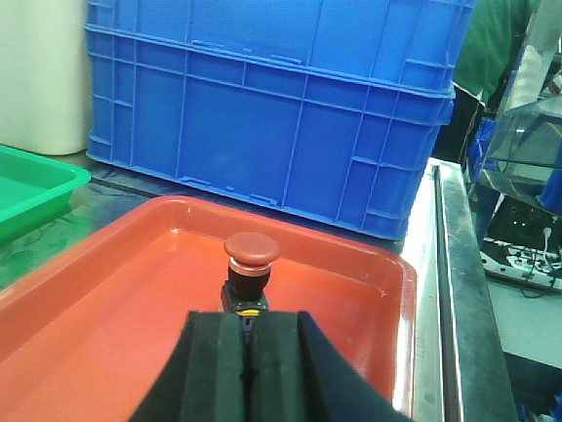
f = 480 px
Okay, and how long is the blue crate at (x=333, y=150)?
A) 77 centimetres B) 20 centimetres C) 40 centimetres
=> C
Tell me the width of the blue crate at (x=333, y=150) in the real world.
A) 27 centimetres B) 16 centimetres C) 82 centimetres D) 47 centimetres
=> B
